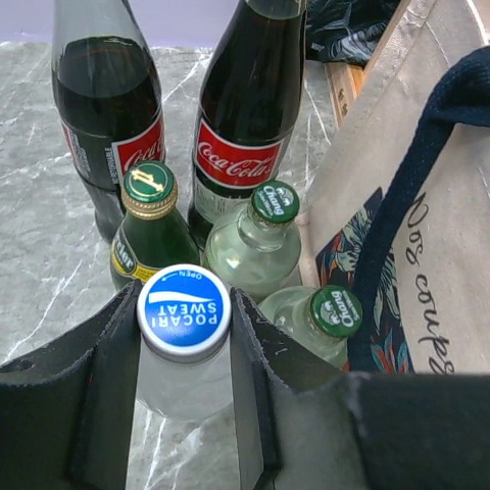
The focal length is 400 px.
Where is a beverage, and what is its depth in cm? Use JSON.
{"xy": [250, 99], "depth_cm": 21.2}
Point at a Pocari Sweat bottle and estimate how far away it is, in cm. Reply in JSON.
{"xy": [184, 303], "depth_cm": 12.6}
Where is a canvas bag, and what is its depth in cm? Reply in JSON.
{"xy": [452, 311], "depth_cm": 16.4}
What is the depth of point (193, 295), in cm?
12.7
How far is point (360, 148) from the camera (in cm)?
25.1
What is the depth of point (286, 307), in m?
0.23
